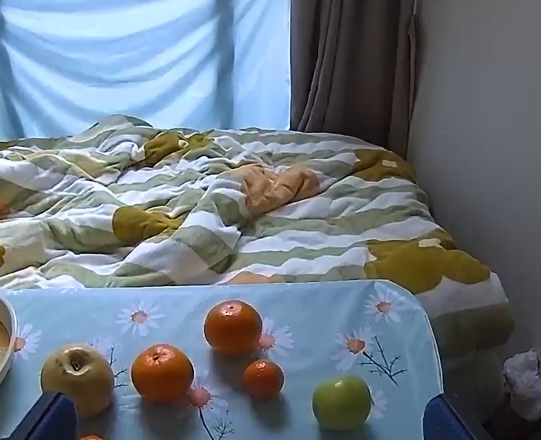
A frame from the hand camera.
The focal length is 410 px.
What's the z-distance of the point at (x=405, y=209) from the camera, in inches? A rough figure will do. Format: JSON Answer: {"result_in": 38}
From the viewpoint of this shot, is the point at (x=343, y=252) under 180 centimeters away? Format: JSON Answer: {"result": true}
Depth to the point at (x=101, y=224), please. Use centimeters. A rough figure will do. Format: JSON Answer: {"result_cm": 86}
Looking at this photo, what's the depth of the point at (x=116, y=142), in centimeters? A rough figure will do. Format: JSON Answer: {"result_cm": 125}
